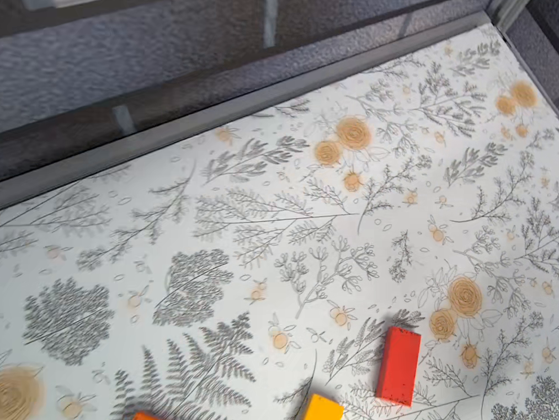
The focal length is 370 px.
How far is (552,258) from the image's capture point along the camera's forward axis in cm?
38.2

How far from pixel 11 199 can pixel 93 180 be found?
66 mm

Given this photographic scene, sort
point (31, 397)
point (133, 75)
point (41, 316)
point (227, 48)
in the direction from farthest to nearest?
point (227, 48) → point (133, 75) → point (41, 316) → point (31, 397)

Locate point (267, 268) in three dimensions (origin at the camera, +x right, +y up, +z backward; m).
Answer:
(-0.007, -0.051, -0.346)

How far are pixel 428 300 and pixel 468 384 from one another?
0.083 meters

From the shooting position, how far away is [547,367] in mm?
334

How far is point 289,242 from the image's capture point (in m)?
0.358

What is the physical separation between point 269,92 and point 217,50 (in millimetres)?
75

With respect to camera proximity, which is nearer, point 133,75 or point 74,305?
point 74,305

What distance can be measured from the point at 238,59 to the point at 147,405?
0.306 m

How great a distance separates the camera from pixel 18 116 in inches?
13.16

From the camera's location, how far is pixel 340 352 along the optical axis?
0.323 m

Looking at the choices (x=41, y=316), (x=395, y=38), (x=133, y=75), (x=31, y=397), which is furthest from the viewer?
(x=395, y=38)

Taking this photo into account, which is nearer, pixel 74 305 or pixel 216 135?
pixel 74 305

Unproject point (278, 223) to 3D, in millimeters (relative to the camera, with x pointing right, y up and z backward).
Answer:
(3, -13, -364)

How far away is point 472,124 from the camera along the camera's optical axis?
0.440 m

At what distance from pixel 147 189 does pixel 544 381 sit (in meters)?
0.425

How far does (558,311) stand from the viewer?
0.359m

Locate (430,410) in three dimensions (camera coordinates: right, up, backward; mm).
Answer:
(138, -172, -310)

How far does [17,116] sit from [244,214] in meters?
0.184

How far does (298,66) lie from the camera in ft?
1.488

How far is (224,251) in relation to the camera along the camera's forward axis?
0.348 metres

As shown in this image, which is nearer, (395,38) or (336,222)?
(336,222)
